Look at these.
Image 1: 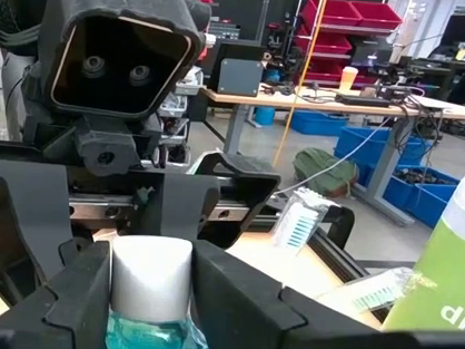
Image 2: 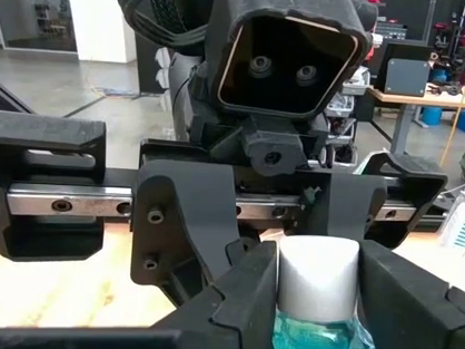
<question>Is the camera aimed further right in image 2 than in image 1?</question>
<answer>no</answer>
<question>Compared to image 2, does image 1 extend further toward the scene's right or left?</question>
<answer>right</answer>
